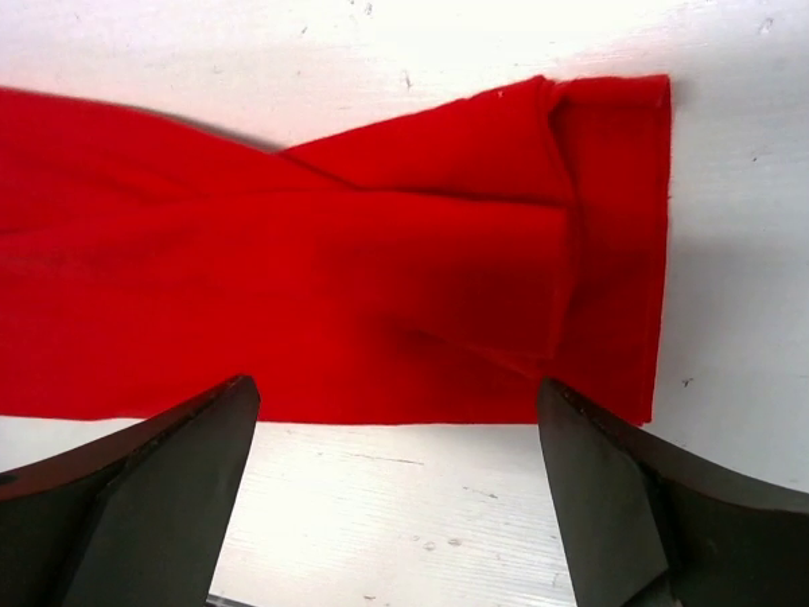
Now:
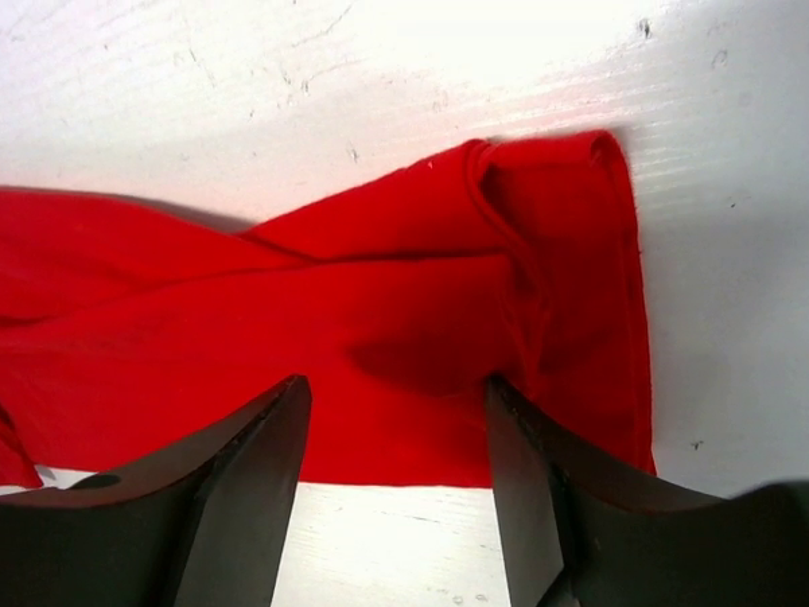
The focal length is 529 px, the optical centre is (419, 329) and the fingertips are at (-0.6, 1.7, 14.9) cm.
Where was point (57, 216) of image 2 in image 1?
[54, 121]
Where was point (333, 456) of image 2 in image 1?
[326, 394]
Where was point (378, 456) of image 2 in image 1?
[376, 393]
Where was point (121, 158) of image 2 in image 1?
[141, 64]
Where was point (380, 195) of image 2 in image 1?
[438, 124]
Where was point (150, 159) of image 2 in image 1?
[175, 69]
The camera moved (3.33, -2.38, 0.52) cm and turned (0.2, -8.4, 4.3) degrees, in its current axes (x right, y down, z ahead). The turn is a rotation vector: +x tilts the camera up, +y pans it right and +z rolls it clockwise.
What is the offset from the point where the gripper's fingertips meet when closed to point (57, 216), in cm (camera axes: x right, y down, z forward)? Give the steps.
Same point in image 1: (54, 121)
Lens distortion: small
With the camera's turn undone = (54, 121) rotated by (-0.2, 8.4, -4.3) degrees = (146, 163)
Shift in x = 146 − 57 = 89 px
Pixels from centre = 146 − 419 = -273 px
Depth = (focal length × move right − pixels from centre × move ahead) ÷ shift = (529 × 3.33 − (-273) × 0.52) ÷ 89 = (1761.57 − (-141.96)) ÷ 89 = 1903.53 ÷ 89 = 21.4 cm
Right of the camera ≈ -14.9 cm
Down from the camera ≈ -4.7 cm
From the fingertips = (right, down, depth) − fingertips = (-14.9, -4.7, 21.4) − (-0.6, 1.7, 14.9) = (-14.3, -6.4, 6.5) cm
Would the fingertips close on that exact spot? no
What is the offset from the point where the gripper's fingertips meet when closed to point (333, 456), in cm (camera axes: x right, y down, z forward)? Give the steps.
Same point in image 1: (326, 394)
Lens distortion: small
With the camera's turn undone = (326, 394) rotated by (-0.2, 8.4, -4.3) degrees = (410, 399)
Shift in x = 410 − 333 = 77 px
Pixels from centre = 410 − 419 = -9 px
Depth = (focal length × move right − pixels from centre × move ahead) ÷ shift = (529 × 3.33 − (-9) × 0.52) ÷ 77 = (1761.57 − (-4.68)) ÷ 77 = 1766.25 ÷ 77 = 22.9 cm
Right of the camera = (x − centre x) × depth ÷ focal length = (333 − 419) × 22.9 ÷ 529 = -3.7 cm
Down from the camera = (y − centre y) × depth ÷ focal length = (456 − 329) × 22.9 ÷ 529 = 5.5 cm
From the fingertips = (right, down, depth) − fingertips = (-3.7, 5.5, 22.9) − (-0.6, 1.7, 14.9) = (-3.1, 3.8, 8.0) cm
Would the fingertips close on that exact spot? no
